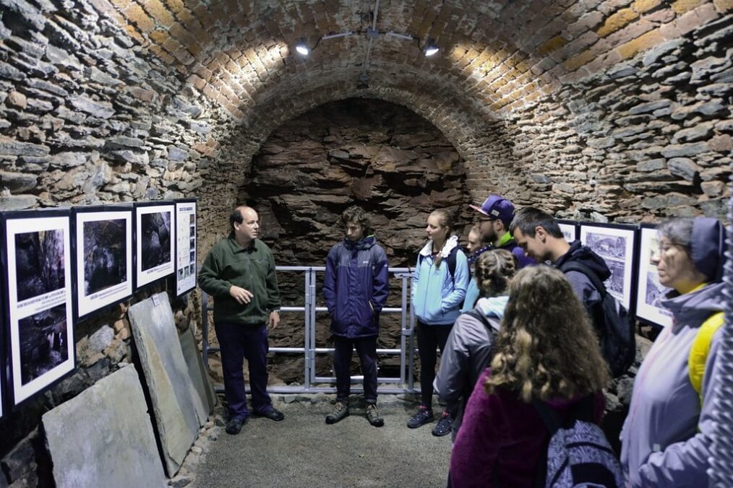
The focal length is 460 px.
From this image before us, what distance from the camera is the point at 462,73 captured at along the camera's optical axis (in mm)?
5105

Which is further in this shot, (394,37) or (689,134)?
(394,37)

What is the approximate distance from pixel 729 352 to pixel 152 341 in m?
3.38

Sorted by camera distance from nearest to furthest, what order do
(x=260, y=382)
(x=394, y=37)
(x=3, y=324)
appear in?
(x=3, y=324), (x=260, y=382), (x=394, y=37)

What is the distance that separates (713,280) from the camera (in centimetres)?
171

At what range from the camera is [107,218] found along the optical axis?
9.05 ft

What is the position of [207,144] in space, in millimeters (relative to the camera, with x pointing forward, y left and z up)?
(4855, 1692, 1060)

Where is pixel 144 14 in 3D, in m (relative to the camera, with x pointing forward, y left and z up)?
(2.72, 1.33, 1.38)

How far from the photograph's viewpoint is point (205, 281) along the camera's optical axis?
3666 millimetres

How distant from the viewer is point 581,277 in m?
2.24

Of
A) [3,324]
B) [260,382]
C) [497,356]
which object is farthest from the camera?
[260,382]

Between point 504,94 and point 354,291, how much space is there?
8.65 feet

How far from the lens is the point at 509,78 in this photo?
14.5ft

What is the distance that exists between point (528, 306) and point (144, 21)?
2735 mm

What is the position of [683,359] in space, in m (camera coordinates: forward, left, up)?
(1.58, -1.10, -0.40)

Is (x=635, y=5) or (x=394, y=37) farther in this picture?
(x=394, y=37)

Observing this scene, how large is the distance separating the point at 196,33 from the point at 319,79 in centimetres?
292

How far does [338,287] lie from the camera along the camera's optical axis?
3949 millimetres

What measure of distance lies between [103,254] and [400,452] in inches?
101

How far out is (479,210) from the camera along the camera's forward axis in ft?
11.9

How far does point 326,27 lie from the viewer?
14.1ft

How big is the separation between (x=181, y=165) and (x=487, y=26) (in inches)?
121

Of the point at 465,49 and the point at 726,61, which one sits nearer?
the point at 726,61
